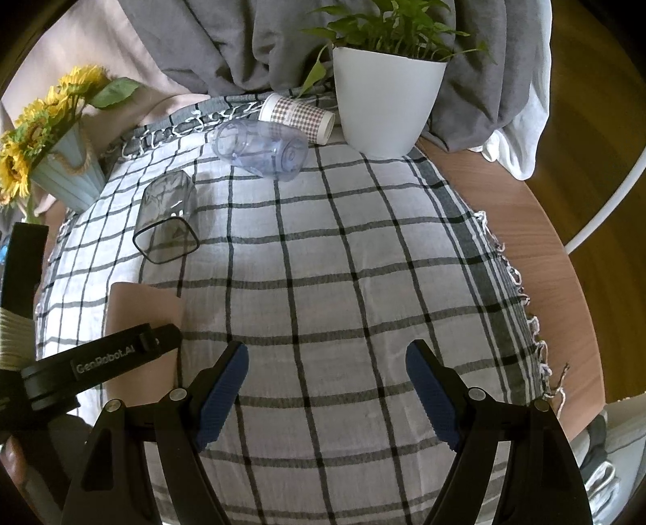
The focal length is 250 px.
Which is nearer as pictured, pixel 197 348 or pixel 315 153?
pixel 197 348

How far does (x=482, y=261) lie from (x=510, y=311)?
63mm

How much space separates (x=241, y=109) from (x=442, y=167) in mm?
352

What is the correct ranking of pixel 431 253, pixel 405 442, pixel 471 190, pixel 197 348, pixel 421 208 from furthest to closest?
pixel 471 190 > pixel 421 208 > pixel 431 253 > pixel 197 348 > pixel 405 442

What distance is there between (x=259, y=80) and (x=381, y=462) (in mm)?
562

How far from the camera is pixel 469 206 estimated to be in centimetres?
26.2

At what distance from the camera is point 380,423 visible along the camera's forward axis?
16.0cm

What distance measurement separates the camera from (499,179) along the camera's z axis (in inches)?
12.34

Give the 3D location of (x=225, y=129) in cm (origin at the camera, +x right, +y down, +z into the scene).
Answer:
(-12.5, -17.3, 27.3)

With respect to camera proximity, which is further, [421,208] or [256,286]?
[421,208]

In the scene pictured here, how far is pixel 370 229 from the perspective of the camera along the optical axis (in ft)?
0.825

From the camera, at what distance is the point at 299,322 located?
205 mm

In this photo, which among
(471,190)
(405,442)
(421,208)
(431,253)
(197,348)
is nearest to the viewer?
(405,442)

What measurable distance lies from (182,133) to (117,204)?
0.178 m

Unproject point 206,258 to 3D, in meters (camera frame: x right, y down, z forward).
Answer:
(-0.121, -0.006, 0.240)

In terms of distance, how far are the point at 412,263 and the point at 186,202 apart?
0.769 feet

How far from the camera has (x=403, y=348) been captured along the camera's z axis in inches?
7.48

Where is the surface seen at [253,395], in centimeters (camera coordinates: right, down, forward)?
(-5.6, 10.5, 17.3)

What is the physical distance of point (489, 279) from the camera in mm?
218

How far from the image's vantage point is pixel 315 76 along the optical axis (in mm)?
223

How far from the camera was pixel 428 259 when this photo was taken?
0.761 feet

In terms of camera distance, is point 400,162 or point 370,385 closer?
point 370,385

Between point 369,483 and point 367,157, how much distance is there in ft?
1.185
